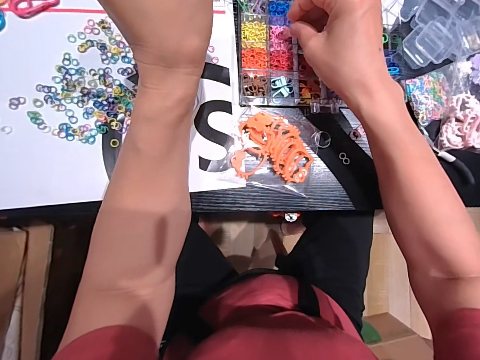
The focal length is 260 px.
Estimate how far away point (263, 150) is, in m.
0.295
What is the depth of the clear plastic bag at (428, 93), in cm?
35.4
